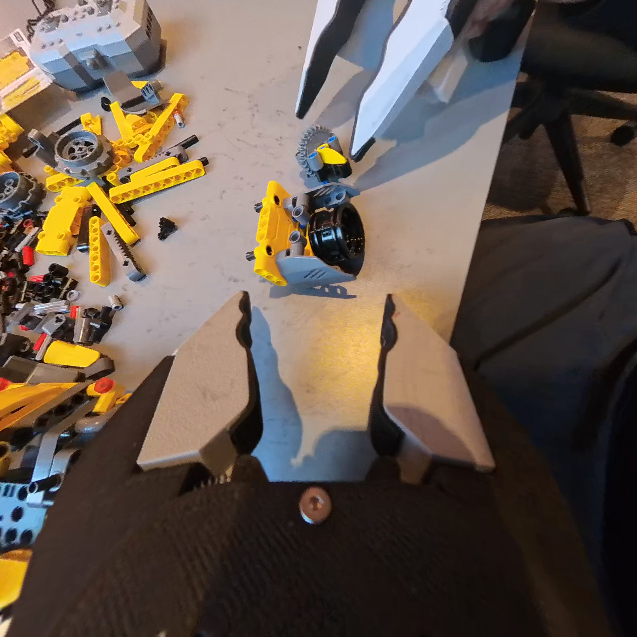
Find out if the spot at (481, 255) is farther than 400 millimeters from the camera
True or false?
false

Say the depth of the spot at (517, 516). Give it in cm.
5.2 centimeters

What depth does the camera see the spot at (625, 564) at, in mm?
162 millimeters

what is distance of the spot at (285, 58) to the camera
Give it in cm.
22.7 centimeters

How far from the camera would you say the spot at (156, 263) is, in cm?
18.6 centimeters

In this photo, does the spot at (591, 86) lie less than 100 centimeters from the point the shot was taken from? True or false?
true

